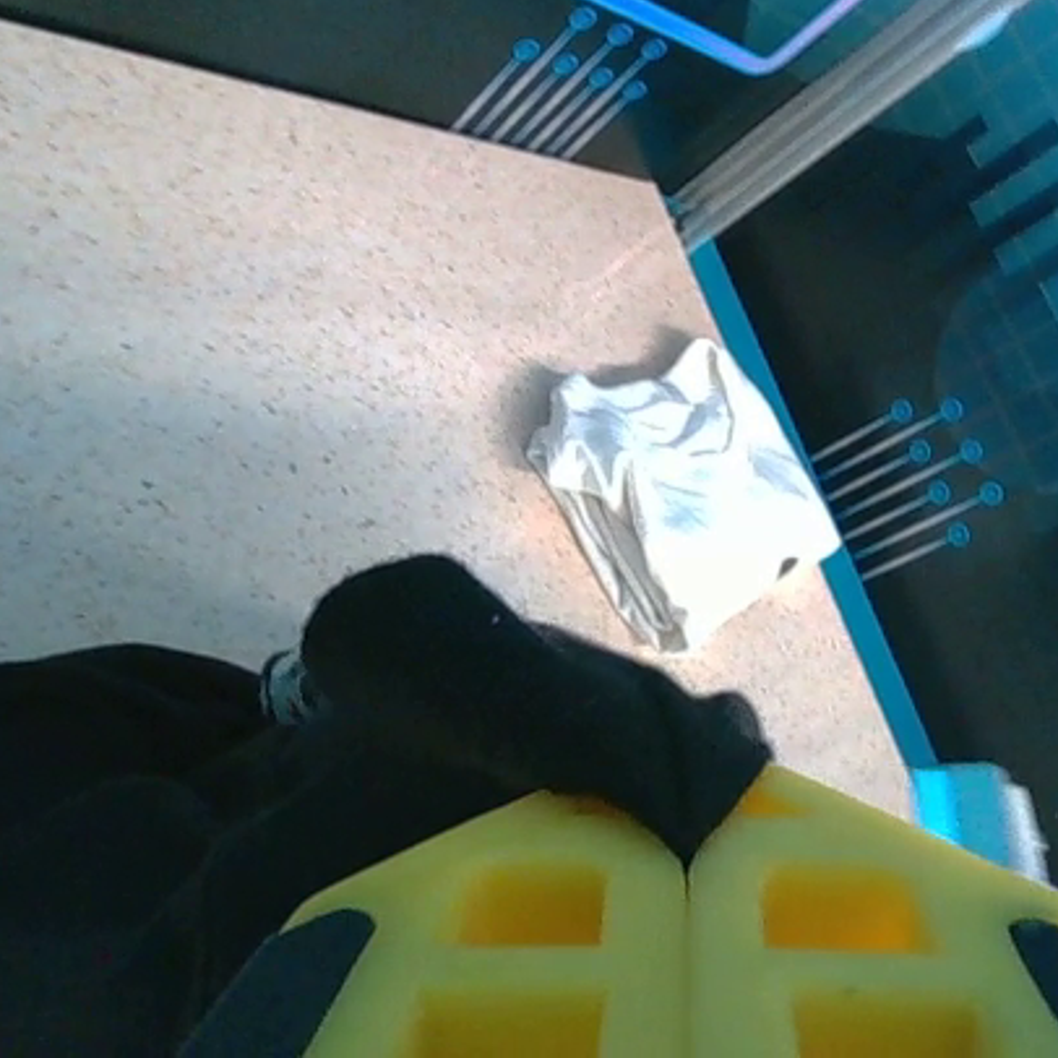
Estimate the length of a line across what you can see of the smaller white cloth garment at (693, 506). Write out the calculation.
Physical size ~ 16.5 cm
Edges: (622, 385), (750, 603)
Size in pixels = sqrt((750 - 622)**2 + (603 - 385)**2) = 253 px
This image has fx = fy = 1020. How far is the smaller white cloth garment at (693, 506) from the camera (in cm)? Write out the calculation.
Depth = focal length * physical size / size in pixels = 1020 * 16.5 / 253 = 66.5 cm
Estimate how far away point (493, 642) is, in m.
0.082
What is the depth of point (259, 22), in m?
0.563
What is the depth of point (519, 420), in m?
0.631
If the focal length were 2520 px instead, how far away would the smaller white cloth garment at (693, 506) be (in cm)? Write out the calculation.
Depth = focal length * physical size / size in pixels = 2520 * 16.5 / 253 = 164.3 cm
